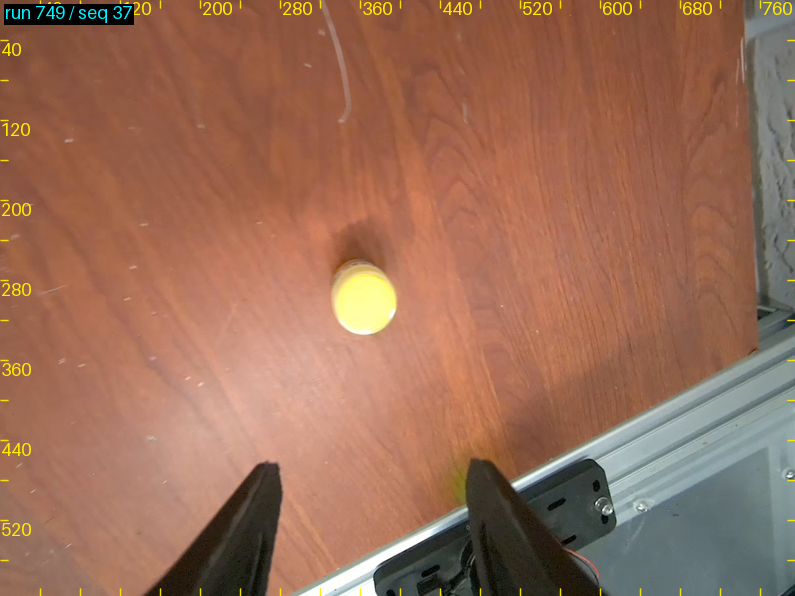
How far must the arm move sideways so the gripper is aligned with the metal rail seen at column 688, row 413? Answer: 25.9cm right.
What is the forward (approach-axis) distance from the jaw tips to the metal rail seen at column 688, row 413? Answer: ~14.9cm.
